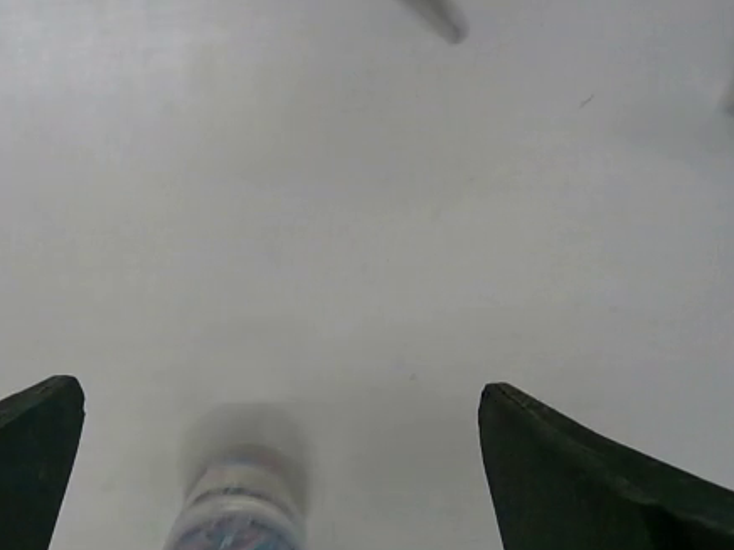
[request] Farther one, pixel <628, 515> or pixel <122, 256>?
[reply] Pixel <122, 256>.
[request] what is distance of pixel <251, 291> to the camera
[reply] About 28.6 centimetres.
[request] Estimate, in the real 3D scene, the distance from the table at pixel <106, 157> to pixel <680, 461>.
[reply] About 29.8 centimetres.
[request] What's the depth to the table at pixel <106, 157>?
[reply] About 27.1 centimetres.
[request] Using depth, how far is pixel <251, 291> from pixel <122, 256>?
[reply] About 5.8 centimetres.
